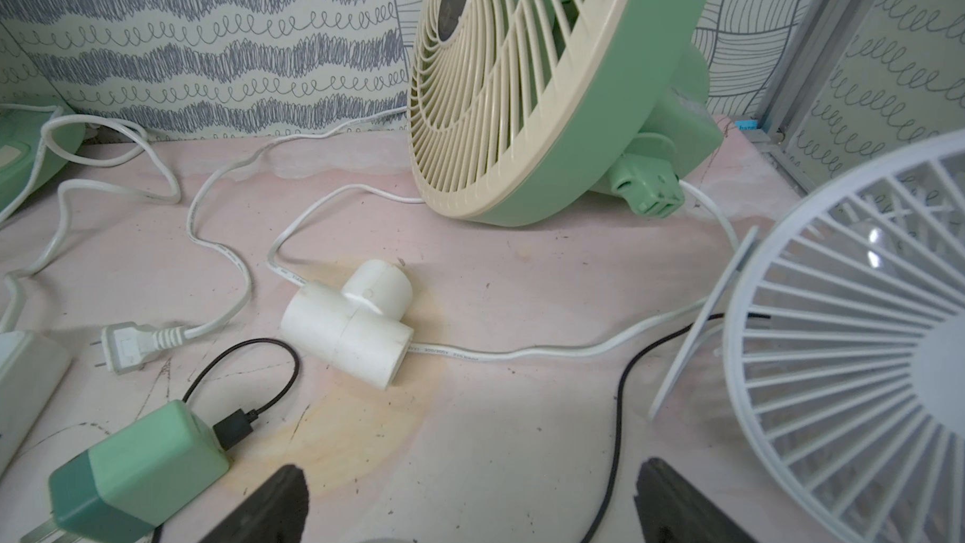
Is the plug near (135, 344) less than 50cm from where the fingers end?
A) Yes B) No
A
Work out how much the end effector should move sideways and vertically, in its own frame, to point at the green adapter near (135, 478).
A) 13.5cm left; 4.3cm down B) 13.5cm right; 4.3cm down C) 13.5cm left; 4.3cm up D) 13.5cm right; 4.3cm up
A
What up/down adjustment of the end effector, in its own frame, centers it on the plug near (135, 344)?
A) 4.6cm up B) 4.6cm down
B
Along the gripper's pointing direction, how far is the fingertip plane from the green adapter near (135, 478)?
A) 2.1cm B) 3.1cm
B
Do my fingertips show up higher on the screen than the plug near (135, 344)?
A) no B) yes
A
